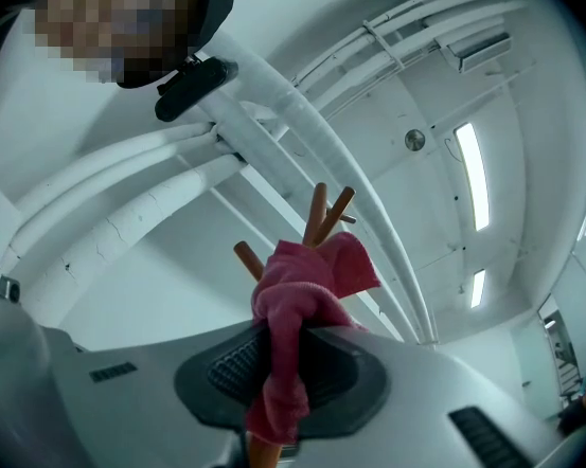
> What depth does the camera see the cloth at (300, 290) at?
Roughly 9.8 centimeters.
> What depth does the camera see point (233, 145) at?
Roughly 56.8 centimeters.
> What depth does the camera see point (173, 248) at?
Roughly 47.9 centimeters.
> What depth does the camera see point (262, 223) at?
Roughly 86.8 centimeters.
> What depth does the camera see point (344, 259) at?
Roughly 11.8 centimeters.
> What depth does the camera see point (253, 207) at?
Roughly 82.3 centimeters.
